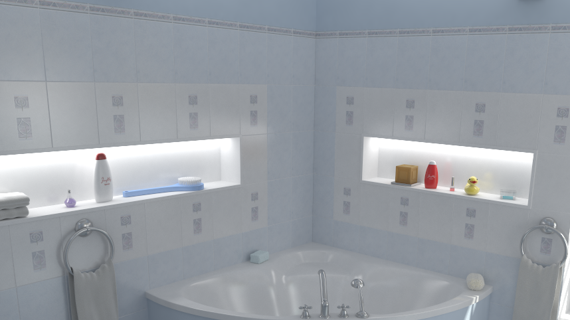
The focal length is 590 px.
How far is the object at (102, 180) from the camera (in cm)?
332.1
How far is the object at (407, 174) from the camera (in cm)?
418.1
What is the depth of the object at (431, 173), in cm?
403.6
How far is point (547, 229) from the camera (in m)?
3.51
